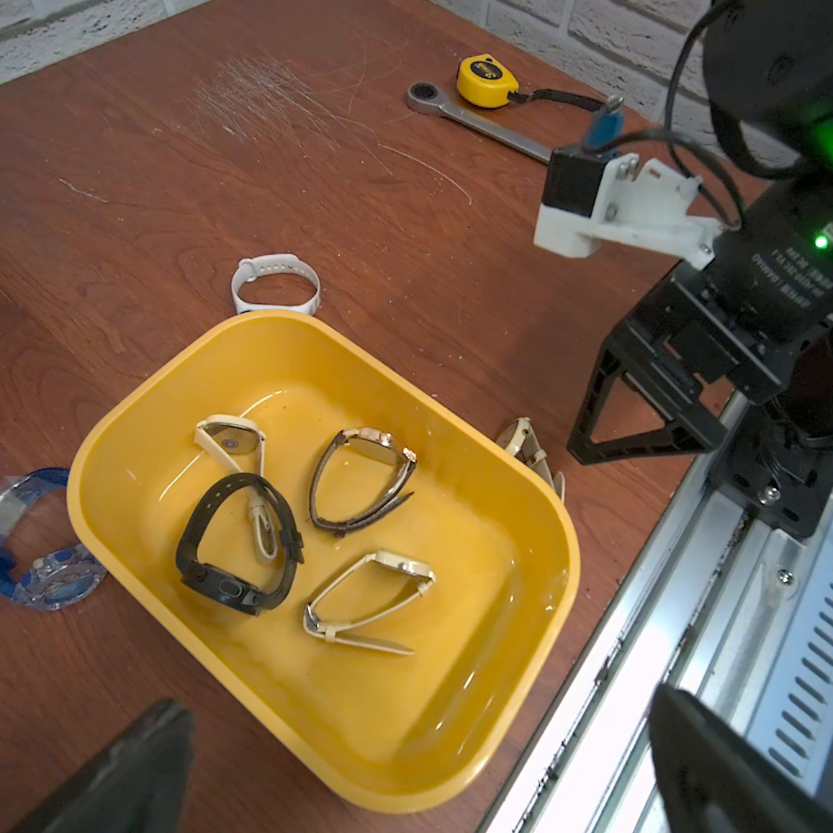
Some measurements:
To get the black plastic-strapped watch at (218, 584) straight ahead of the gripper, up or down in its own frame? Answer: Down
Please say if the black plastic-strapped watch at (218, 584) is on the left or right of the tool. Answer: Left
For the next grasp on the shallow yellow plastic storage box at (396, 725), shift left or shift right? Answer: Left
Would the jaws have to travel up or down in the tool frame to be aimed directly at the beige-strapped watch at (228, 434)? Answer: Down
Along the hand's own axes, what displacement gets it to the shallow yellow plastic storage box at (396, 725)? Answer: 1.7 cm left, then 15.7 cm down, then 9.9 cm forward
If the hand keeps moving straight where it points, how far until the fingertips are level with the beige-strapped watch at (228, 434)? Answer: 21.5 cm
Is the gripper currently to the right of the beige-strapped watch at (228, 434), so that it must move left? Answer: Yes
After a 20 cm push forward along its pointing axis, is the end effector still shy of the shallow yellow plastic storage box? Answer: No
